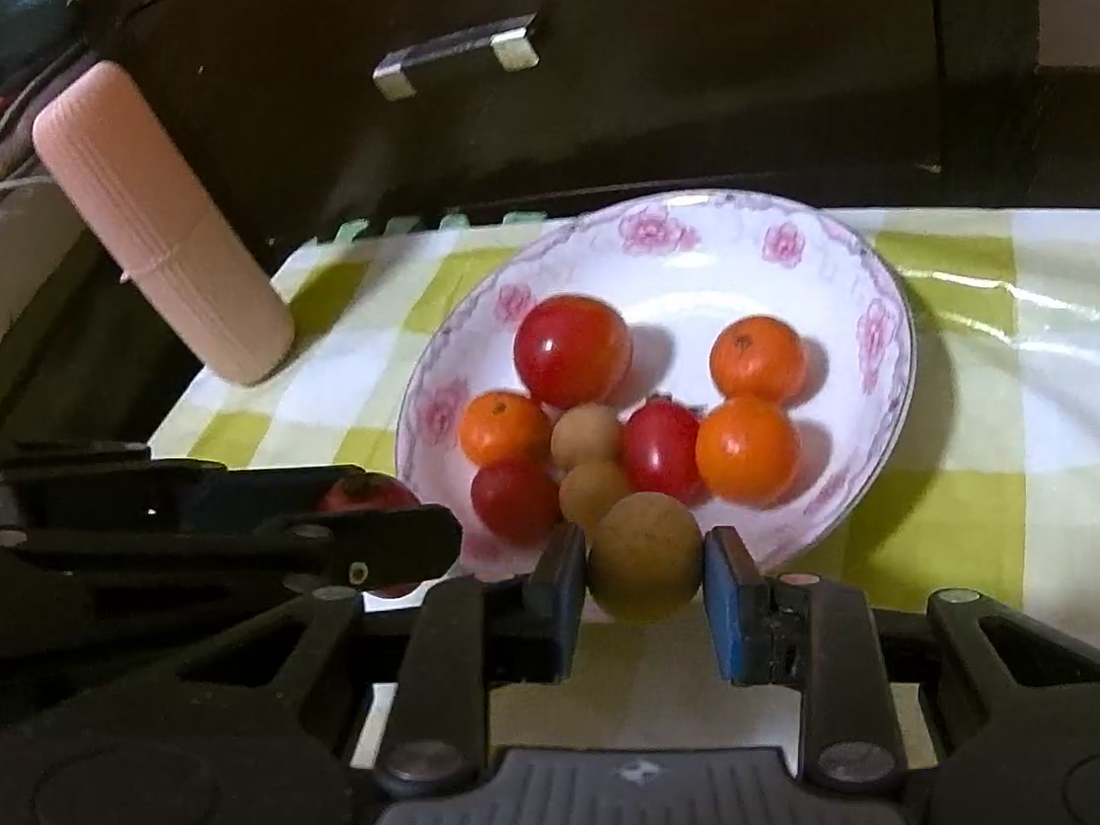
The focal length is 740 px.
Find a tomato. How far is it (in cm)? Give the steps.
Location: (574, 343)
Edge pixels: (513, 351), (630, 351)
Span in pixels = 630 - 513 = 117 px
Actual span ≈ 4.2 cm
Distance = focal length · actual span / span in pixels = 740 · 4.2 / 117 = 26.6 cm
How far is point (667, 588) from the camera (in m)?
0.138
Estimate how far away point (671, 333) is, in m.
0.290
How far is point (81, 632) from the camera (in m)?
0.074
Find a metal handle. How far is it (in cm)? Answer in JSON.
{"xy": [465, 54], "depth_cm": 32.5}
